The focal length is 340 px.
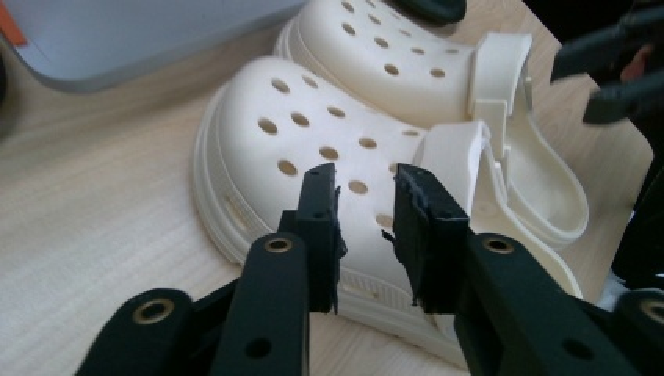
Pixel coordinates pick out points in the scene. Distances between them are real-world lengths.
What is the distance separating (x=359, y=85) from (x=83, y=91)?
0.531ft

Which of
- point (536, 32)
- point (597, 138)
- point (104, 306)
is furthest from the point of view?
point (536, 32)

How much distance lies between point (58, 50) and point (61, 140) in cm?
5.2

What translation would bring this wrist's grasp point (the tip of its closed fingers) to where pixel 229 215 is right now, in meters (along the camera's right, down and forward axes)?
(-0.063, 0.008, 0.064)

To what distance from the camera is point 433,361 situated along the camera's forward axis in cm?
21.3

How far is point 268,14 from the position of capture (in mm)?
261

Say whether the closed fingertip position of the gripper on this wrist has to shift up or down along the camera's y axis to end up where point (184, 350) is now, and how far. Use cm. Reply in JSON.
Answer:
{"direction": "down", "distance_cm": 2.0}

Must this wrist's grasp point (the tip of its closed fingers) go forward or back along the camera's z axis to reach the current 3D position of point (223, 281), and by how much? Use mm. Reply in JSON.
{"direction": "forward", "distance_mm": 72}

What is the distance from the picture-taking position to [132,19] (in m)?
0.215

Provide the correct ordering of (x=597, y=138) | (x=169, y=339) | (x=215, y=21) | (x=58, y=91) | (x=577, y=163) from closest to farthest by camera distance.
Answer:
(x=169, y=339) < (x=58, y=91) < (x=215, y=21) < (x=577, y=163) < (x=597, y=138)

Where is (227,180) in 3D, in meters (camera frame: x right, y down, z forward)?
(-0.052, -0.003, 0.172)

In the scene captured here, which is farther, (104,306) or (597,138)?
(597,138)

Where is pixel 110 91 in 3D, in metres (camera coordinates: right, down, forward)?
(-0.132, -0.057, 0.201)

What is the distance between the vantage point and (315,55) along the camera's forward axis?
219 mm

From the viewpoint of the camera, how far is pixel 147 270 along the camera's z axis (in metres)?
0.173

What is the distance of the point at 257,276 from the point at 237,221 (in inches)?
4.60

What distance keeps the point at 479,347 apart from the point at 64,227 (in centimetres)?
18.9

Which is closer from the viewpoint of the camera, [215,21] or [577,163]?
[215,21]

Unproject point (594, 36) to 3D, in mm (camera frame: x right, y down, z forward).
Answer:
(163, -93, 208)

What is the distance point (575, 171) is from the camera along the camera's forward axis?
0.358m

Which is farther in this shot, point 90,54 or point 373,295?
point 90,54

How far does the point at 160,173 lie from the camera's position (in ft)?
0.636

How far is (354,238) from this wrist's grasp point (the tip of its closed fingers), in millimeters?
52

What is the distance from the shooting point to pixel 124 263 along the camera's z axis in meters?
0.170

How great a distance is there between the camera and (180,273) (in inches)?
7.01

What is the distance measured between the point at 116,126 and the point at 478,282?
20.6cm

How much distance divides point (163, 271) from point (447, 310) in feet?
0.485
